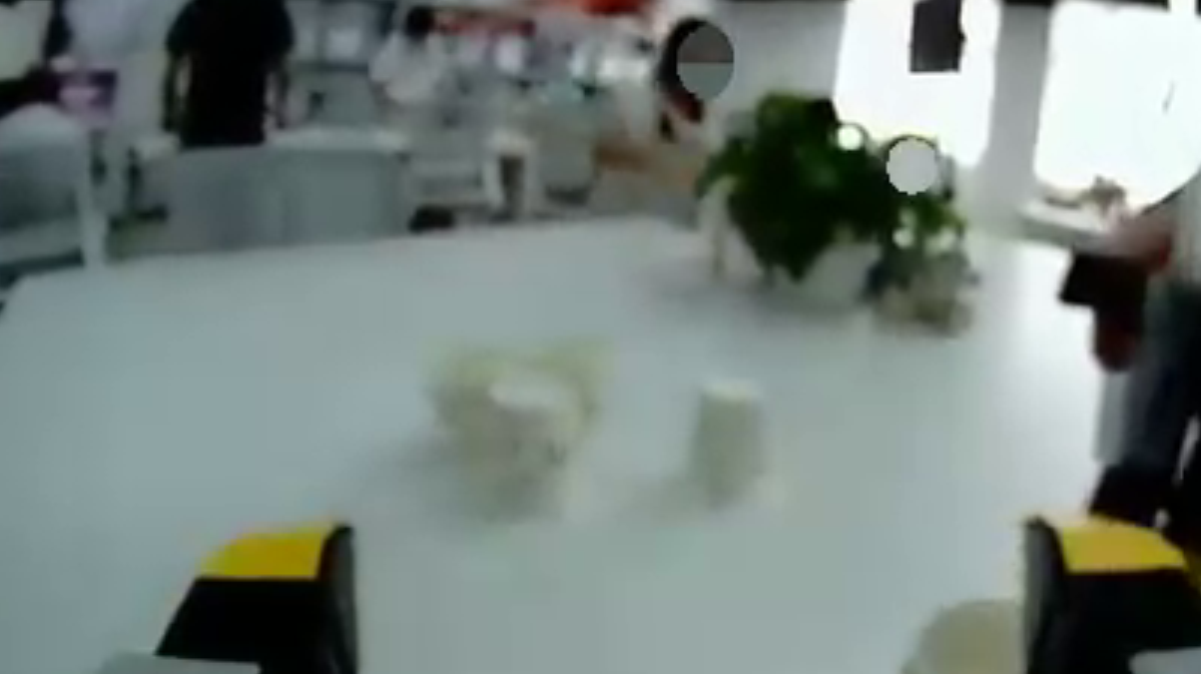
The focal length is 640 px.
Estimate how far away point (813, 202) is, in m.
0.84
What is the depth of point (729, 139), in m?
0.93
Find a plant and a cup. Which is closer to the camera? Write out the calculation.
Plant: pixel (804, 178), depth ≈ 81.6 cm
Cup: pixel (732, 420), depth ≈ 43.0 cm
Depths: 43.0 < 81.6
Closer: cup
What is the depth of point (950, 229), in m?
0.90
